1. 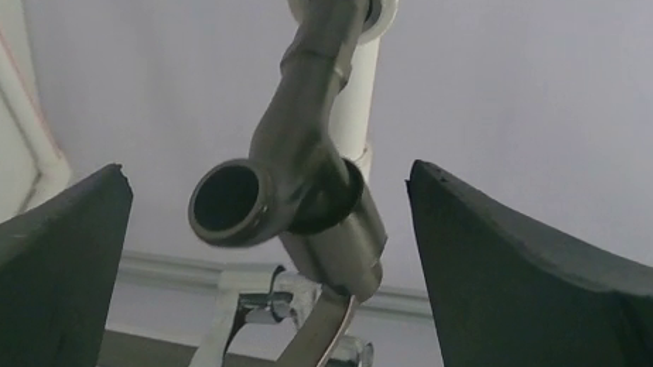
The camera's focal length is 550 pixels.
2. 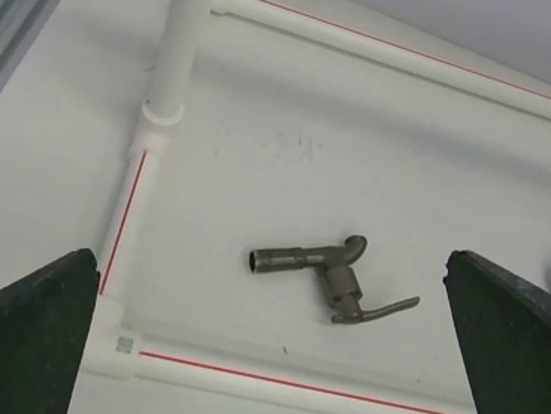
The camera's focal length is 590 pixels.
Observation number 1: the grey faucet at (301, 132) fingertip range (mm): 18
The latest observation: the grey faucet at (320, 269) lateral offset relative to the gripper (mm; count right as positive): +37
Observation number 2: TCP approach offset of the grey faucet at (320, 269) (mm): 184
